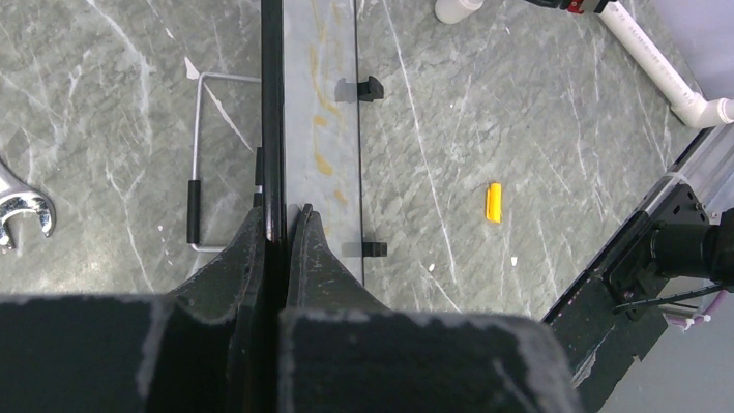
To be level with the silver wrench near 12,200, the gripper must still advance 10.5 centimetres.
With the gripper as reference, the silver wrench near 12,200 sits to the left.
